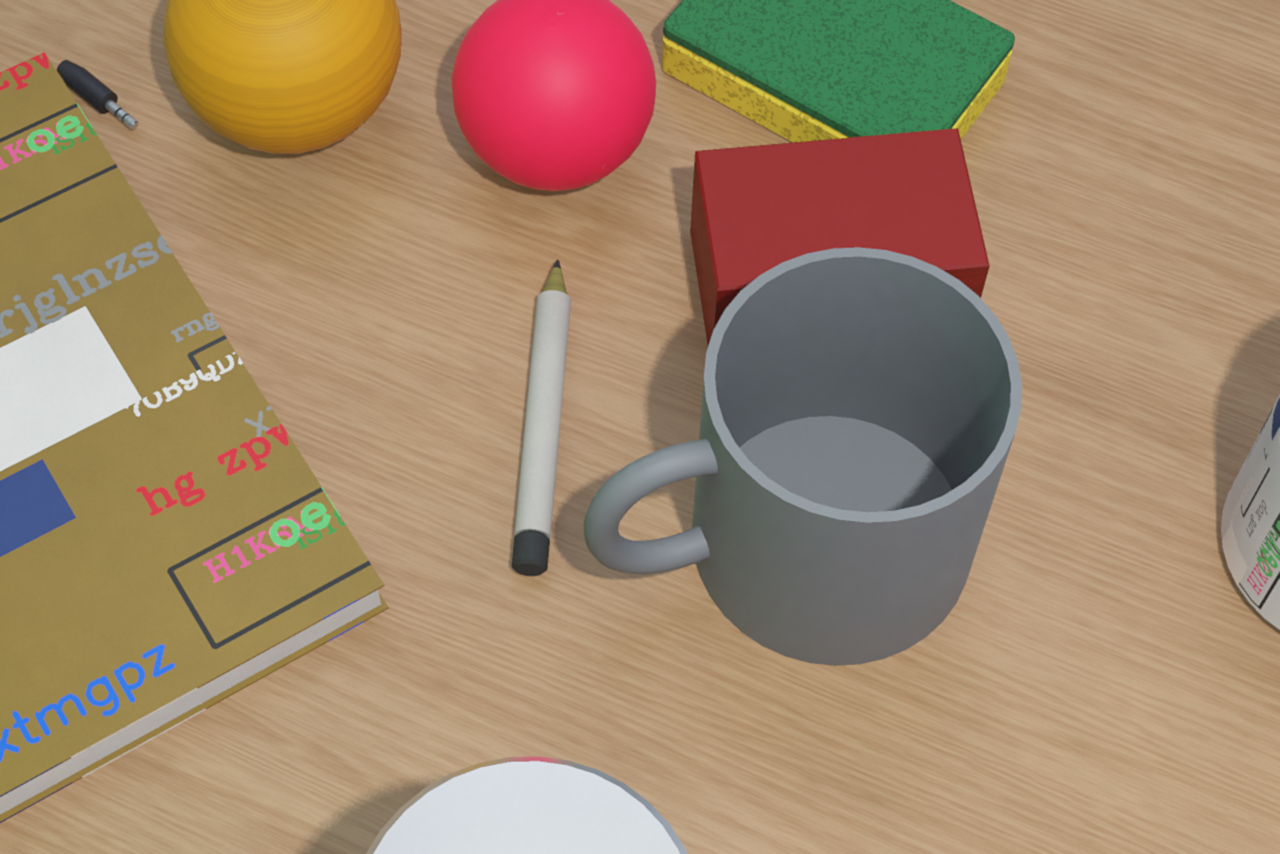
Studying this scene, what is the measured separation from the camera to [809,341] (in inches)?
26.54

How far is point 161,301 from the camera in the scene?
71.8 cm

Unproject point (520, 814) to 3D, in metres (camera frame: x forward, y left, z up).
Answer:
(0.507, 0.027, -0.086)

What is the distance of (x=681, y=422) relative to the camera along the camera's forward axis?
0.719 metres

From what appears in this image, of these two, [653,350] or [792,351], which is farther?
[653,350]

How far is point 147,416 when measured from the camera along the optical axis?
69.8 centimetres

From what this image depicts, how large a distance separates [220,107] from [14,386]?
110 millimetres

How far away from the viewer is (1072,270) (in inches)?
29.49

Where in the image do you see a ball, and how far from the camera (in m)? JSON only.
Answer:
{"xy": [553, 90], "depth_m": 0.708}

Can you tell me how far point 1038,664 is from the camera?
68.0cm

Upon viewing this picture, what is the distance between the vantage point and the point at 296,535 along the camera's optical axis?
0.679m

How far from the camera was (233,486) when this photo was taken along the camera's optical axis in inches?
27.02

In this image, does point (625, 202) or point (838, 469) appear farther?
point (625, 202)

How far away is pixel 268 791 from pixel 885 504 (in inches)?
8.08

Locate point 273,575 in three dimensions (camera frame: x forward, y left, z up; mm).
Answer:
(672, 108, -44)

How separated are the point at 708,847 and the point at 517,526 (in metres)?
0.114

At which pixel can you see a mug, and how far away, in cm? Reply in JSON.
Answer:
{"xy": [842, 430], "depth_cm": 71.4}

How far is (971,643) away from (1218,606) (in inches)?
3.04
